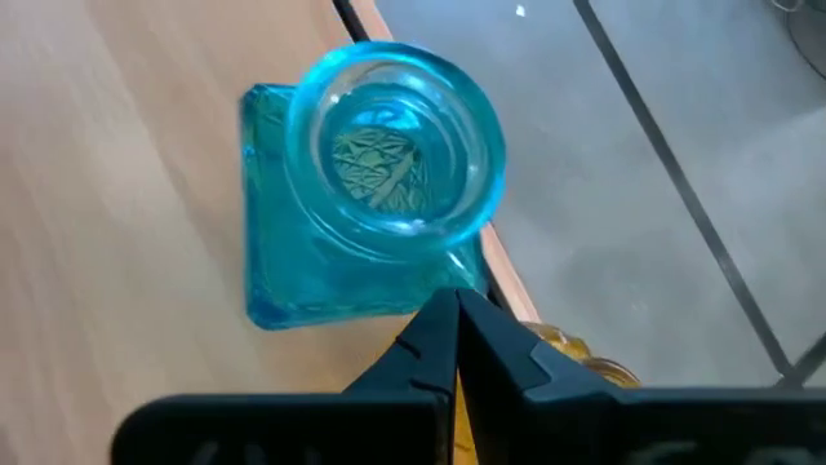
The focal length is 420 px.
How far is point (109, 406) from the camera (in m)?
0.162
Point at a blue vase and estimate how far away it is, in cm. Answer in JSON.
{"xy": [374, 144], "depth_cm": 12.1}
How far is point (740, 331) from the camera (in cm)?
143.9
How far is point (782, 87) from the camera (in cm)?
181.5
